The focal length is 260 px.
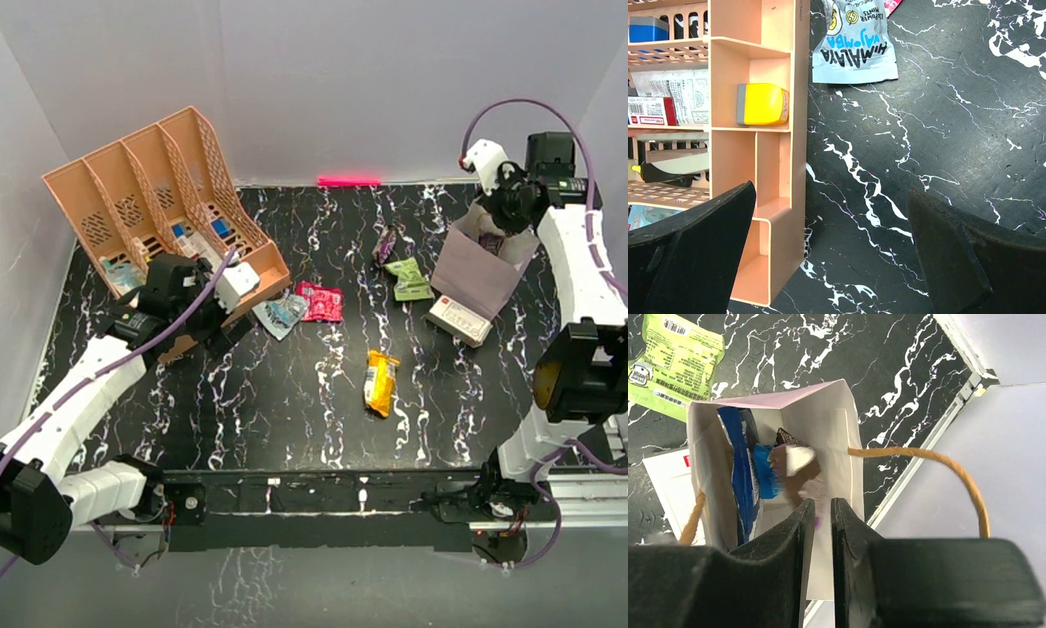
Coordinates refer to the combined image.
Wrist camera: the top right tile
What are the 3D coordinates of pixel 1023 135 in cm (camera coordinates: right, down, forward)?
(18.6, -2.3, 24.6)

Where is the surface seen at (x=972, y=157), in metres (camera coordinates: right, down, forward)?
(0.143, -0.001, 0.260)

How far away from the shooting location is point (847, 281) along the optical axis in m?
0.31

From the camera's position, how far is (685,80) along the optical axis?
0.31m

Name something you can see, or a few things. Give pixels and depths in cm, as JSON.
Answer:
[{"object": "pale blue packet", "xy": [853, 50], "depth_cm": 26.3}]

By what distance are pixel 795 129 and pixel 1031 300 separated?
0.24 metres

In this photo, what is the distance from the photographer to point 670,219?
0.294ft

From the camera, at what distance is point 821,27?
288 mm

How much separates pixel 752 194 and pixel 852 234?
0.594ft

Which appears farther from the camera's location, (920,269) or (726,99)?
(920,269)

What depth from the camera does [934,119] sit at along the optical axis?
0.872 feet

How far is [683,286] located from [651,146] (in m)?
0.36

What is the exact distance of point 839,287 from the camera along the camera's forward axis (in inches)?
12.17

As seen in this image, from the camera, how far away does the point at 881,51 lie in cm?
26.6

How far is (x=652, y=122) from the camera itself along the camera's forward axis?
0.32 metres

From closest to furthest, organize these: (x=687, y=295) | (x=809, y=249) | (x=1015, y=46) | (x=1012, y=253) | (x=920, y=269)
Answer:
(x=1012, y=253), (x=687, y=295), (x=1015, y=46), (x=920, y=269), (x=809, y=249)

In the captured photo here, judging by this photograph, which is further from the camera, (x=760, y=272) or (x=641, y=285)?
(x=760, y=272)
